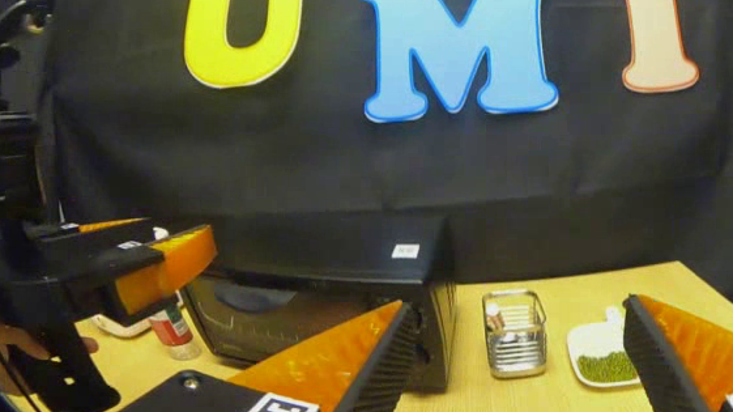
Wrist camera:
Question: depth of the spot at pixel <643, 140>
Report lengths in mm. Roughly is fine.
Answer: 597 millimetres

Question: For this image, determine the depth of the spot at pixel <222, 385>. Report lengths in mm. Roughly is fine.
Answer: 94 millimetres

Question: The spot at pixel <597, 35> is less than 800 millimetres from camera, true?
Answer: yes

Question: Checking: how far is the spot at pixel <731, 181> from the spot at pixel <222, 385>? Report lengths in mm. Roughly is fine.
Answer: 840 millimetres

